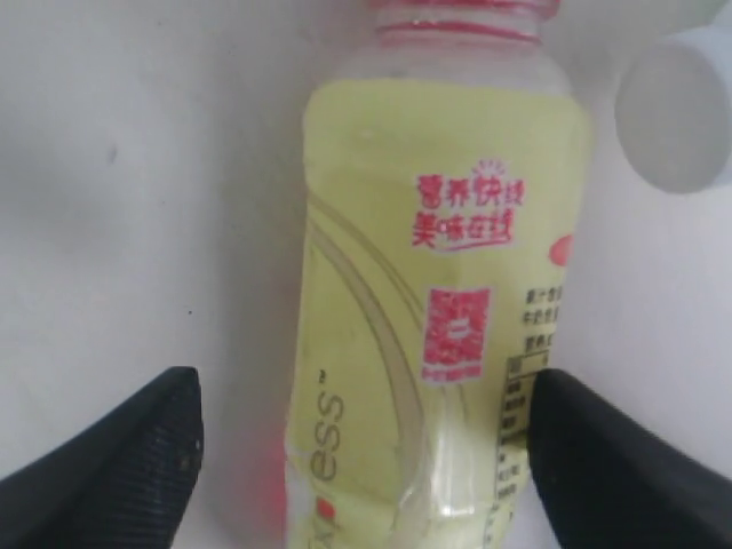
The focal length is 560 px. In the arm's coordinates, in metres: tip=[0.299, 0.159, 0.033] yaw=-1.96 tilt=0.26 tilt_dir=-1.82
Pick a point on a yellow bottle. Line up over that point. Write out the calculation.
Yellow bottle: at (448, 137)
Spot straight below the gripper: (361, 402)
Error right in the image ≈ 0.014 m
Error up in the image ≈ 0.056 m
Image right, in the arm's axes = (cos(yaw), sin(yaw)) = (cos(-1.96), sin(-1.96)) = (-0.379, -0.925)
Image up, in the arm's axes = (-sin(yaw), cos(yaw)) = (0.925, -0.379)
Move = error right × image right + error up × image up = 0.014 × (-0.379, -0.925) + 0.056 × (0.925, -0.379) = (0.046, -0.034) m
Goal = tip + move = (0.299, 0.159) + (0.046, -0.034) = (0.345, 0.125) m
Distance to move = √(0.046² + (-0.034)²) = 0.057 m
Lined up to begin with (within 0.02 m)? 0.057 ≥ 0.02, so no
